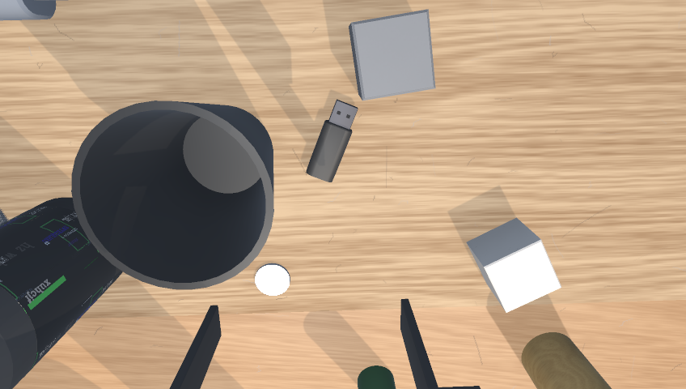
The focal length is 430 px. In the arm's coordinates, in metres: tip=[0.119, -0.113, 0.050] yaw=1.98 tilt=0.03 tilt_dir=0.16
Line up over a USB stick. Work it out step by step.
USB stick: at (332, 142)
Spot straight below the gripper: (317, 231)
Error right in the image: about 0.010 m
Error up in the image: about 0.055 m
Image right, in the arm's axes = (cos(yaw), sin(yaw)) = (cos(1.98), sin(1.98)) = (-0.398, 0.917)
Image up, in the arm's axes = (-sin(yaw), cos(yaw)) = (-0.917, -0.398)
Move = error right * image right + error up * image up = 0.010 * (-0.398, 0.917) + 0.055 * (-0.917, -0.398) = (-0.054, -0.013) m
Target = tip + move = (0.119, -0.113) + (-0.054, -0.013) = (0.065, -0.126) m
Length of the move = sqrt((-0.054)^2 + (-0.013)^2) = 0.056 m
Lined up before the move (within 0.02 m)? 0.056 >= 0.02, so no
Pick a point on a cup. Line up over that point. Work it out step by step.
Cup: at (176, 191)
Spot straight below the gripper: (317, 231)
Error right in the image: about -0.069 m
Error up in the image: about 0.034 m
Image right, in the arm's axes = (cos(yaw), sin(yaw)) = (cos(1.98), sin(1.98)) = (-0.398, 0.917)
Image up, in the arm's axes = (-sin(yaw), cos(yaw)) = (-0.917, -0.398)
Move = error right * image right + error up * image up = -0.069 * (-0.398, 0.917) + 0.034 * (-0.917, -0.398) = (-0.004, -0.077) m
Target = tip + move = (0.119, -0.113) + (-0.004, -0.077) = (0.115, -0.190) m
Length of the move = sqrt((-0.004)^2 + (-0.077)^2) = 0.077 m
Lined up before the move (within 0.02 m)? 0.077 >= 0.02, so no
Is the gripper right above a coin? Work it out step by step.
Coin: at (272, 279)
Spot straight below the gripper: (317, 231)
Error right in the image: about -0.029 m
Error up in the image: about -0.029 m
Image right, in the arm's axes = (cos(yaw), sin(yaw)) = (cos(1.98), sin(1.98)) = (-0.398, 0.917)
Image up, in the arm's axes = (-sin(yaw), cos(yaw)) = (-0.917, -0.398)
Move = error right * image right + error up * image up = -0.029 * (-0.398, 0.917) + (-0.029) * (-0.917, -0.398) = (0.038, -0.015) m
Target = tip + move = (0.119, -0.113) + (0.038, -0.015) = (0.157, -0.128) m
Length of the move = sqrt(0.038^2 + (-0.015)^2) = 0.041 m
Lined up (within 0.02 m)? 0.041 >= 0.02, so no
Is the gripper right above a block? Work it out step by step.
Block: at (514, 264)
Spot straight below the gripper: (317, 231)
Error right in the image: about 0.103 m
Error up in the image: about -0.009 m
Image right, in the arm's axes = (cos(yaw), sin(yaw)) = (cos(1.98), sin(1.98)) = (-0.398, 0.917)
Image up, in the arm's axes = (-sin(yaw), cos(yaw)) = (-0.917, -0.398)
Move = error right * image right + error up * image up = 0.103 * (-0.398, 0.917) + (-0.009) * (-0.917, -0.398) = (-0.033, 0.098) m
Target = tip + move = (0.119, -0.113) + (-0.033, 0.098) = (0.086, -0.015) m
Length of the move = sqrt((-0.033)^2 + 0.098^2) = 0.103 m
Lined up (within 0.02 m)? 0.103 >= 0.02, so no
